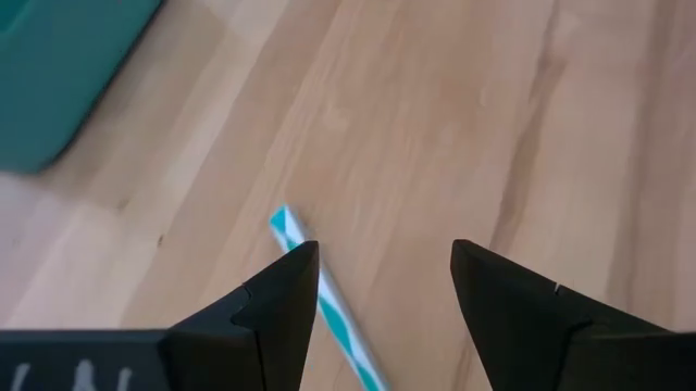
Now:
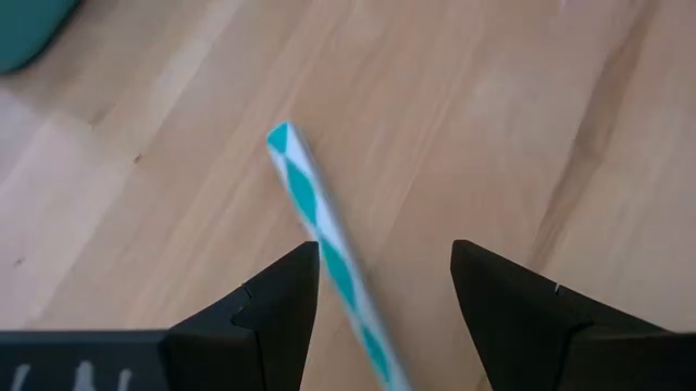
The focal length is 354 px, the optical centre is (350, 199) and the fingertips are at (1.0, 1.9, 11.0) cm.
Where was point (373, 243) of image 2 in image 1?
[360, 297]
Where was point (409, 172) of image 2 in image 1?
[383, 239]
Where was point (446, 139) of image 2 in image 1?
[408, 210]
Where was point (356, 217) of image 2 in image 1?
[344, 278]
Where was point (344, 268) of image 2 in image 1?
[339, 320]
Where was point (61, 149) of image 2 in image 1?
[91, 233]
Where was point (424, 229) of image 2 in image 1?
[398, 284]
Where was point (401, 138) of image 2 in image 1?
[375, 211]
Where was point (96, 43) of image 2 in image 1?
[114, 139]
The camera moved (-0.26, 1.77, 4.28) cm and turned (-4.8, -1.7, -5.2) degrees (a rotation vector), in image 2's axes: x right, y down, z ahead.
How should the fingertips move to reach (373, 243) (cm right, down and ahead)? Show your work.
Same point in image 1: (360, 297)
Lens distortion: small
Without the rotation = (360, 297) rotated by (4.8, 1.7, 5.2) degrees = (363, 267)
Disparity in y = 267 - 243 = 24 px
Pixels from centre = 267 - 199 = 68 px
Depth = (focal length * move down - pixels from centre * move ahead) / disparity = (354 * 1.77 - 68 * 4.28) / 24 = (626.58 - 291.04) / 24 = 335.54 / 24 = 14.0 cm
Right of the camera = (x - centre x) * depth / focal length = (373 - 350) * 14.0 / 354 = 0.9 cm
Down from the camera = (y - centre y) * depth / focal length = (243 - 199) * 14.0 / 354 = 1.7 cm
From the fingertips = (right, down, depth) - fingertips = (0.9, 1.7, 14.0) - (1.0, 1.9, 11.0) = (-0.1, -0.2, 3.0) cm
Would closing now pinch that exact spot? no
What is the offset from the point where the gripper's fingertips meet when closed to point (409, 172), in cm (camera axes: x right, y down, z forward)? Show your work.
Same point in image 1: (383, 239)
Lens distortion: small
Without the rotation = (383, 239) rotated by (4.8, 1.7, 5.2) degrees = (391, 213)
Disparity in y = 213 - 172 = 41 px
Pixels from centre = 213 - 199 = 14 px
Depth = (focal length * move down - pixels from centre * move ahead) / disparity = (354 * 1.77 - 14 * 4.28) / 41 = (626.58 - 59.92) / 41 = 566.66 / 41 = 13.8 cm
Right of the camera = (x - centre x) * depth / focal length = (409 - 350) * 13.8 / 354 = 2.3 cm
Down from the camera = (y - centre y) * depth / focal length = (172 - 199) * 13.8 / 354 = -1.1 cm
From the fingertips = (right, down, depth) - fingertips = (2.3, -1.1, 13.8) - (1.0, 1.9, 11.0) = (1.3, -3.0, 2.8) cm
Would closing now pinch that exact spot? no
